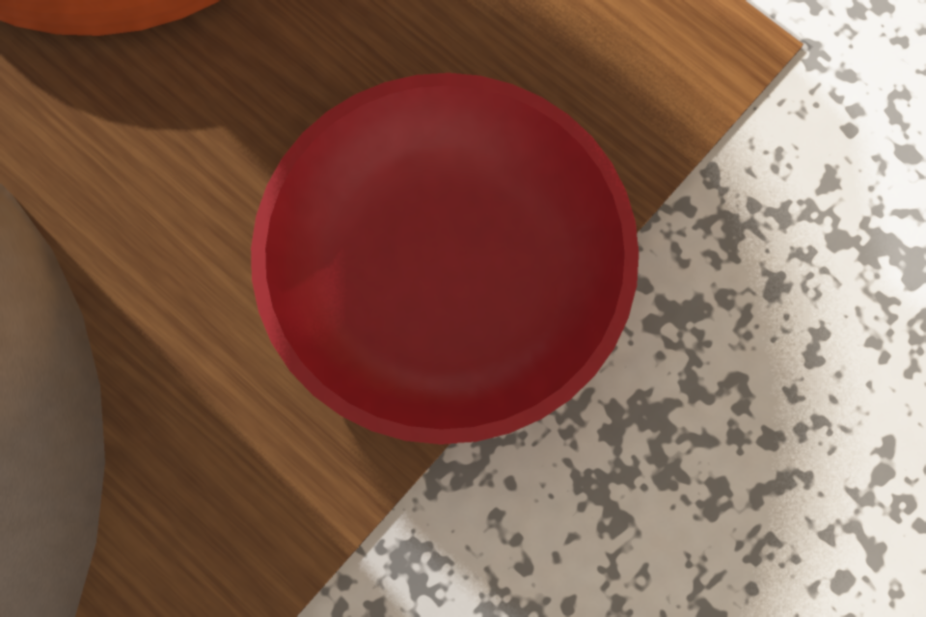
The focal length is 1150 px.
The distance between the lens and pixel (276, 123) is 0.266m.
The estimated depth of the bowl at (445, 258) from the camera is 0.254m.
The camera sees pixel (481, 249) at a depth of 0.254m.
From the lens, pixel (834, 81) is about 0.271m away.
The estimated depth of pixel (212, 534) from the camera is 0.243m.
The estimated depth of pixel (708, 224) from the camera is 0.262m.
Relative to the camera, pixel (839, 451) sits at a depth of 0.249m.
